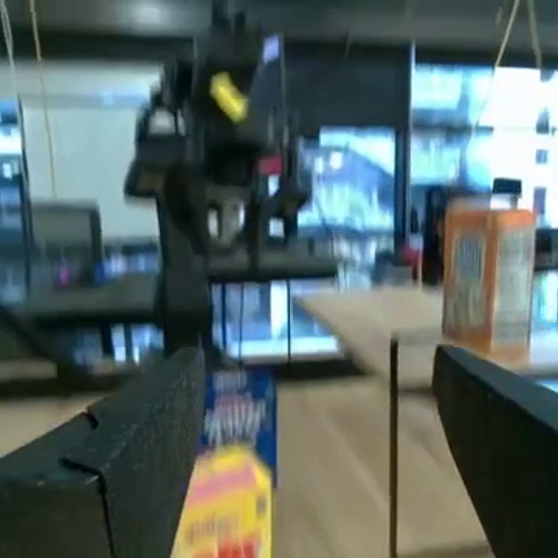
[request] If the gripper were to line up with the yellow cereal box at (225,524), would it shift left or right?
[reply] Left
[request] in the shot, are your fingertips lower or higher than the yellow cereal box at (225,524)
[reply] Higher
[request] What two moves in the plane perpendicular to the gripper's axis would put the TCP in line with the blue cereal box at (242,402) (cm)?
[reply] Left: 4.1cm and down: 19.4cm
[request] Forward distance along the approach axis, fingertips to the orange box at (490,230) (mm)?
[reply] Approx. 306mm
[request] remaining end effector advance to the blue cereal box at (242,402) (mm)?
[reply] Approx. 271mm
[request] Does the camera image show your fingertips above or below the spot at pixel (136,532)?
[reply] Above
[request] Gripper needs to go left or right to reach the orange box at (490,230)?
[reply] Right
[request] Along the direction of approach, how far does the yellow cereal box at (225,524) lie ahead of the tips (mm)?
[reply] Approx. 115mm
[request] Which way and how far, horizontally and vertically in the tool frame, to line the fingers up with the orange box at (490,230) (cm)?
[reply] Right: 16.4cm and down: 5.1cm
